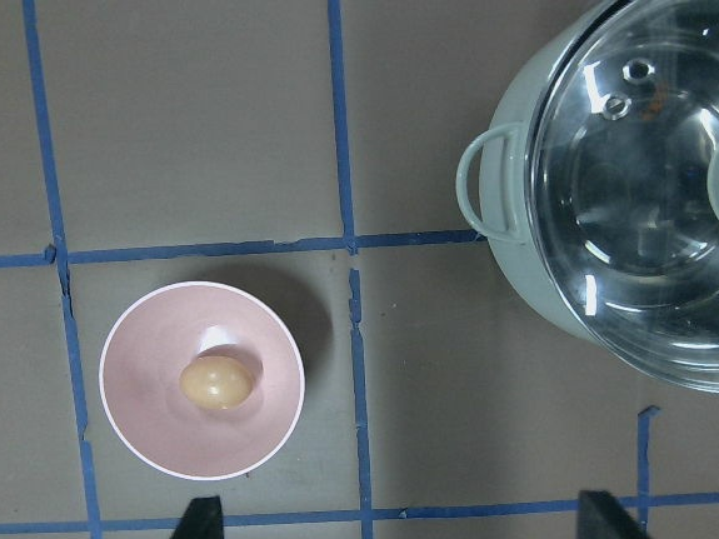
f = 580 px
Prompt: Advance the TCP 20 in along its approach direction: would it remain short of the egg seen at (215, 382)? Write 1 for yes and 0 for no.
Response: 0

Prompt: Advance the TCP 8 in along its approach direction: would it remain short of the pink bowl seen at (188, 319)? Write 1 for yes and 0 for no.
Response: 1

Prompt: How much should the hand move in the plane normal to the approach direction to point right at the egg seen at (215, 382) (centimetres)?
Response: left by 11.8 cm / down by 3.6 cm

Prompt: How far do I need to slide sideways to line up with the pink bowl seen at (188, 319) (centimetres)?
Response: left by 14.6 cm

